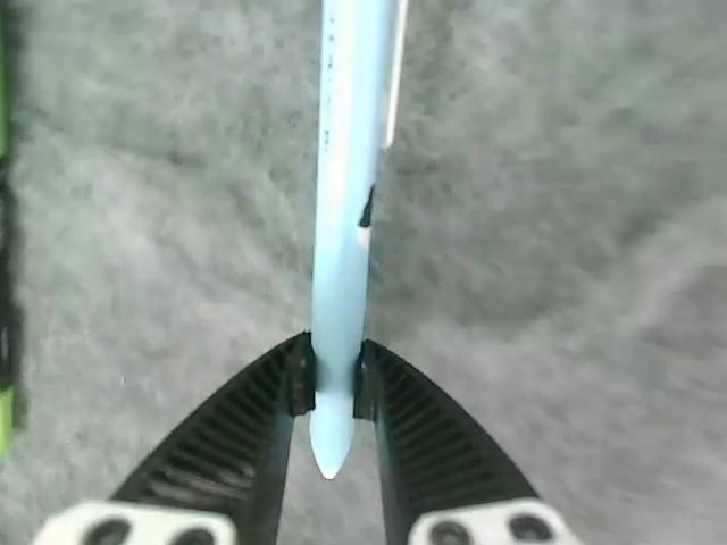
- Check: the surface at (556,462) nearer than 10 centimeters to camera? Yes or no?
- no
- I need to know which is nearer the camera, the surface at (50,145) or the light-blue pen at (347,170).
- the light-blue pen at (347,170)
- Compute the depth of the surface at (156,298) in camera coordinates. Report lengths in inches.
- 5.7 inches
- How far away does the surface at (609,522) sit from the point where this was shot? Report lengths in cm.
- 17.5 centimeters
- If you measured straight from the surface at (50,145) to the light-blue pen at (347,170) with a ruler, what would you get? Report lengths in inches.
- 3.1 inches
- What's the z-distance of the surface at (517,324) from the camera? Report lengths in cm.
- 14.3 centimeters
